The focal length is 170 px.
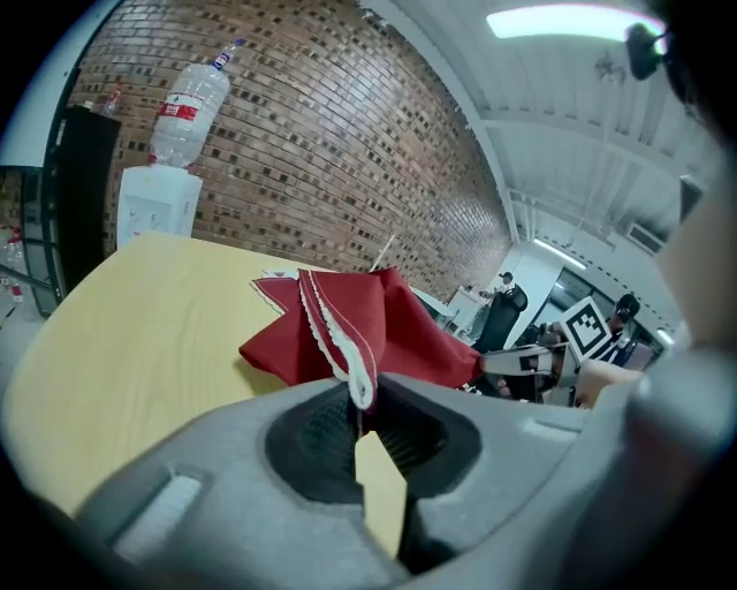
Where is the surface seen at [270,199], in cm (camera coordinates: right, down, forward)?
(-60.3, -56.3, 92.1)

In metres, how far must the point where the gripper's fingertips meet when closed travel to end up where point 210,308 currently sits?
0.255

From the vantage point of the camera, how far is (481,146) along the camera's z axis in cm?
150.4

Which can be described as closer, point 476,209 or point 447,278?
point 476,209

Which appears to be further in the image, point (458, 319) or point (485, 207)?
point (458, 319)

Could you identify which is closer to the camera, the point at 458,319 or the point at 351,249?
the point at 351,249

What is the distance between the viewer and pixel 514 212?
2824 millimetres

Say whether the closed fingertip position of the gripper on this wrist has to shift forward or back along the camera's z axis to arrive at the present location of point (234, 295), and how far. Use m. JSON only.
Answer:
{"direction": "forward", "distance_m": 0.143}

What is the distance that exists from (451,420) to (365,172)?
1.411 metres

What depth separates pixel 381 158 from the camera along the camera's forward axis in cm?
111.9

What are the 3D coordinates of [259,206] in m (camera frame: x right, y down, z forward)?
(-0.664, -0.519, 0.910)

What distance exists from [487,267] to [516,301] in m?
2.785

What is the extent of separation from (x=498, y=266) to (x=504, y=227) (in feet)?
4.186

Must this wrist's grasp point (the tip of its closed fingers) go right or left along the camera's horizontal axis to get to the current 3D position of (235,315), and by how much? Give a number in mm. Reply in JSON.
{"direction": "left", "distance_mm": 203}

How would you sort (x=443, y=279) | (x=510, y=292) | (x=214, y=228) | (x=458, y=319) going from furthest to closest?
(x=458, y=319) → (x=443, y=279) → (x=510, y=292) → (x=214, y=228)

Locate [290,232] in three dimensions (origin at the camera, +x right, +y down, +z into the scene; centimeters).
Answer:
(-52.7, -40.4, 110.2)

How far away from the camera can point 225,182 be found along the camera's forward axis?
28.55 inches

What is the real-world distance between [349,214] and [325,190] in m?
0.260

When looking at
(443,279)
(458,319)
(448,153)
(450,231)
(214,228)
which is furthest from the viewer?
(458,319)

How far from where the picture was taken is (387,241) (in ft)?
5.216

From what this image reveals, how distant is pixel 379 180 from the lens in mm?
1216

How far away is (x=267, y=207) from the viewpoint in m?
0.941

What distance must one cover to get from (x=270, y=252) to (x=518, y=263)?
5.210m

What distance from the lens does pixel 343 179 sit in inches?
42.62

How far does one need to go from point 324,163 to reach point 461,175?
5.065ft

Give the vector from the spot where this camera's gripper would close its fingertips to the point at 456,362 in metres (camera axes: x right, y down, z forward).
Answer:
(0.113, 0.044, 0.103)

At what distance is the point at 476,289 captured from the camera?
11.321 feet
